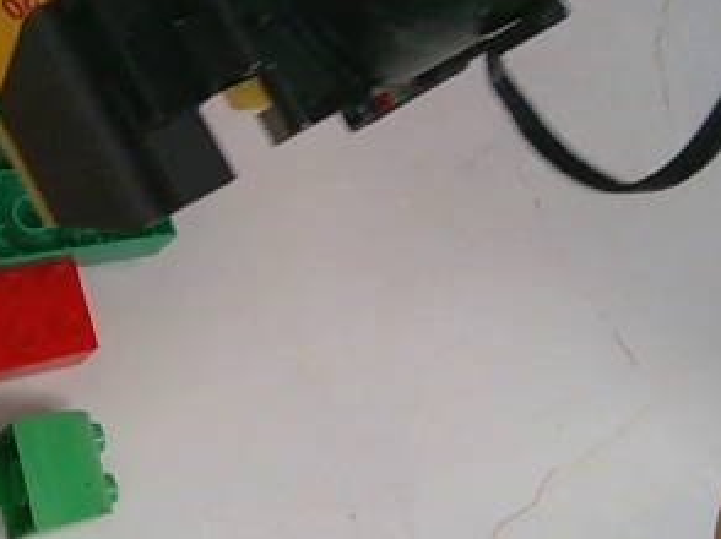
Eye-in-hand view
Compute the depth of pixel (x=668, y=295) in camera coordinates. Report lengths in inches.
About 19.3 in from the camera.
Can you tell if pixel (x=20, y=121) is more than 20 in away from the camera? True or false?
False
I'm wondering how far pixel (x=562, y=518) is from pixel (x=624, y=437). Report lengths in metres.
Around 0.054 m.
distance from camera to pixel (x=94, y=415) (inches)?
Around 12.4 in.
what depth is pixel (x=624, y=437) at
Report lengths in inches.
Estimated at 17.4 in.
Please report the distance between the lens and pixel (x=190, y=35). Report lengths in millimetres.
The camera is 220 mm from pixel (x=190, y=35).
